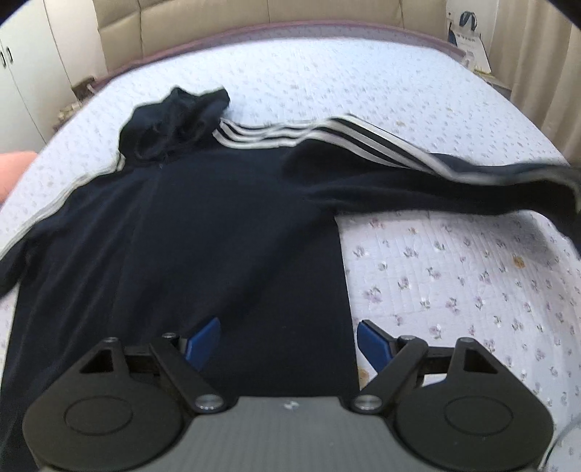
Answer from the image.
- I need the actual distance from the dark navy hooded jacket at <189, 232> to pixel <471, 88>, not the on-screen one. I need it in inches. Digits only.
= 39.0
- Can you see whether pixel <223, 252> or pixel <381, 75> is farther from the camera?
= pixel <381, 75>
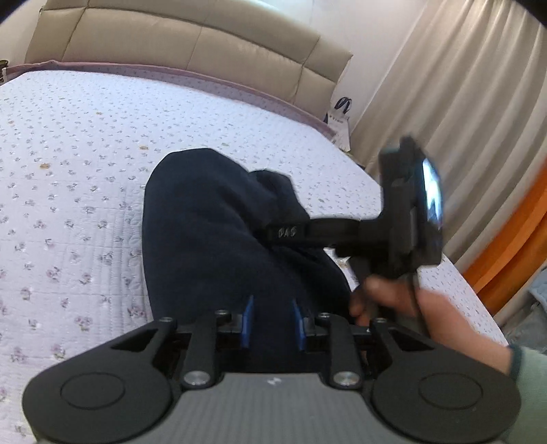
- I need the actual distance from the bed at <68, 170> to pixel <142, 208>, not the on-screen one. I need it in inches. Digits only.
= 5.8
- Can you see whether the bed at <68, 170> or pixel <300, 72> is farther from the camera?
= pixel <300, 72>
